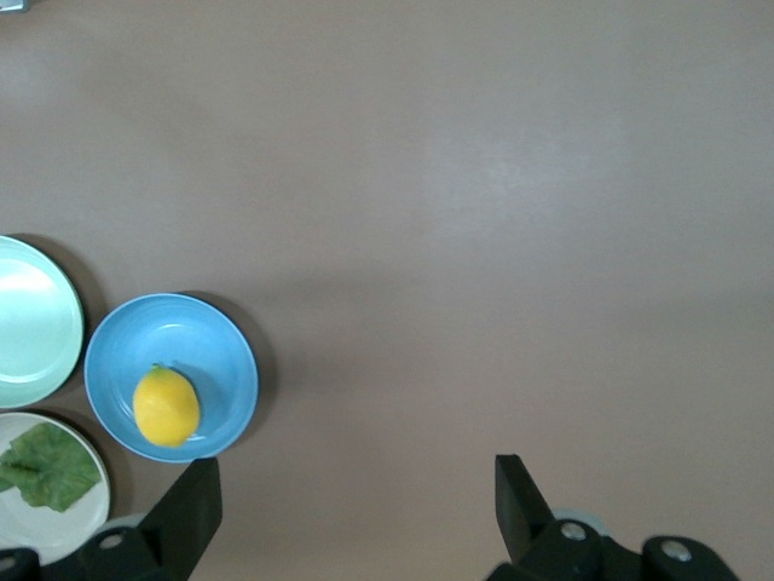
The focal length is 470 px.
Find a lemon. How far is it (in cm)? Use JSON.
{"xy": [166, 407], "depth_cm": 49.2}
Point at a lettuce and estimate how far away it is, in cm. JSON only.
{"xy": [48, 469], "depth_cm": 55.4}
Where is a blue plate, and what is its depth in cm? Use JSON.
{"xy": [182, 329], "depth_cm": 53.6}
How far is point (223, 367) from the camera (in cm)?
53.8
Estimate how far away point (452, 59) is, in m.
0.496
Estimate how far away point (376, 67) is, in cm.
49.9
